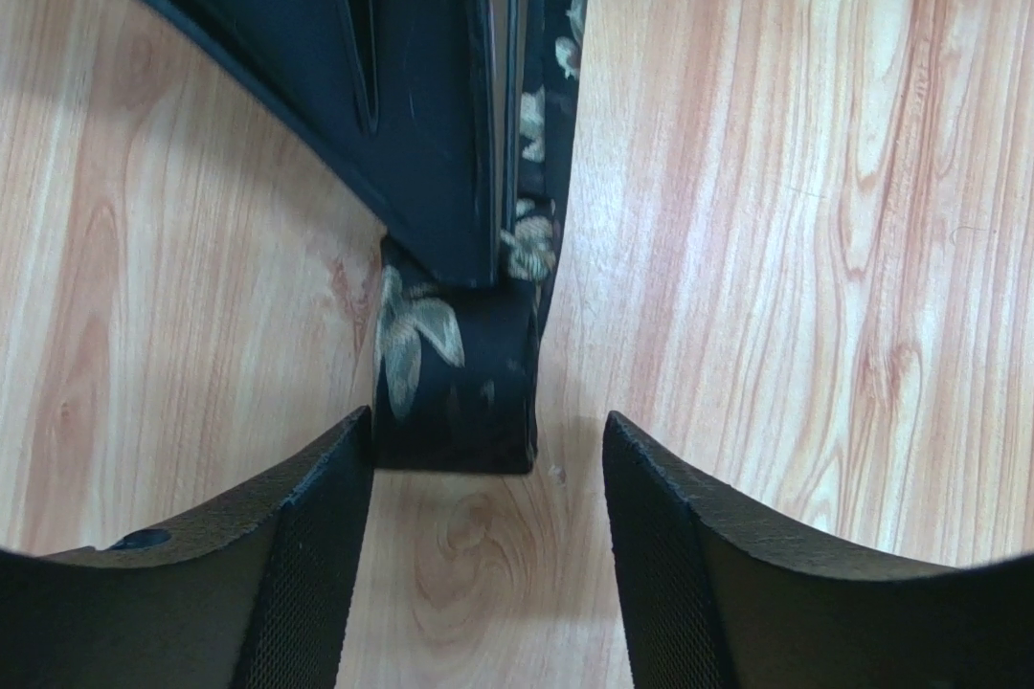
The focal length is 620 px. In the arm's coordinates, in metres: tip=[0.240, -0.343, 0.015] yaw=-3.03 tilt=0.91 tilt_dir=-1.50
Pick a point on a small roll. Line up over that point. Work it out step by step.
Small roll: pixel (457, 376)
Where the gripper would land: (488, 429)
Gap right in the picture ~ -0.007 m
Gap up in the picture ~ 0.013 m
Picture right, in the arm's axes = (cos(yaw), sin(yaw)) = (cos(-3.03), sin(-3.03)) = (-0.994, -0.111)
Picture up, in the arm's axes = (-sin(yaw), cos(yaw)) = (0.111, -0.994)
Move = gap right * picture right + gap up * picture up = -0.007 * (-0.994, -0.111) + 0.013 * (0.111, -0.994) = (0.008, -0.012) m
Goal = tip + move = (0.240, -0.343) + (0.008, -0.012) = (0.248, -0.355) m
Length of the move = sqrt(0.008**2 + (-0.012)**2) = 0.014 m
Lined up before the move (within 0.02 m)? 0.014 < 0.02, so yes
